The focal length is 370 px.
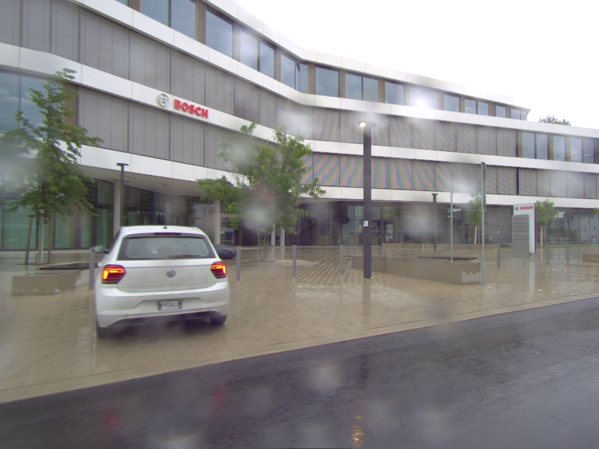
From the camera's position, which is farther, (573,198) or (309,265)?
(573,198)

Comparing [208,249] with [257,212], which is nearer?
[208,249]

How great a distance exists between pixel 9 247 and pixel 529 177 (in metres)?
48.0

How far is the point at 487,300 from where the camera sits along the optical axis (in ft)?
23.7

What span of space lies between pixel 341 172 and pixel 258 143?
827 inches

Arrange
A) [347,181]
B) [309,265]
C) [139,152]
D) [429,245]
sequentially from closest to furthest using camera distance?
[309,265] → [139,152] → [429,245] → [347,181]

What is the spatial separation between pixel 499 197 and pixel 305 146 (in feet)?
107

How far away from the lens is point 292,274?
35.2ft

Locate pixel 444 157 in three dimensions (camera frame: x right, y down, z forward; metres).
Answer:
(15.48, -6.87, 38.73)

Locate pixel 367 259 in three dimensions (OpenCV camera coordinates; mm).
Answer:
(2028, 988, 10908)

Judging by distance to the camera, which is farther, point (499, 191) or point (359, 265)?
point (499, 191)

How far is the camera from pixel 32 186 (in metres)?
13.8

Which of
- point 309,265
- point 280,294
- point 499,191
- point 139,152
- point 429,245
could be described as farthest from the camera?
point 499,191

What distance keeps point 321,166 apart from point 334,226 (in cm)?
1575

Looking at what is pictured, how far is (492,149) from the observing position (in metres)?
40.8

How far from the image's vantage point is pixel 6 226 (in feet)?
65.5

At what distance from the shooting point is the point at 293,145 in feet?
48.7

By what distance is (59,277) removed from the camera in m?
8.08

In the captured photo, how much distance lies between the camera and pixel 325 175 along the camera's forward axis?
117ft

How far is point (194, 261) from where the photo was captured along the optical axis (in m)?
4.98

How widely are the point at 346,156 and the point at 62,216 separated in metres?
26.6

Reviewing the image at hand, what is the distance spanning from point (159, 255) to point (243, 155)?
10374 millimetres

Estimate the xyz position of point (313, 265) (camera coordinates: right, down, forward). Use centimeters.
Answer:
(53, 145, 1353)
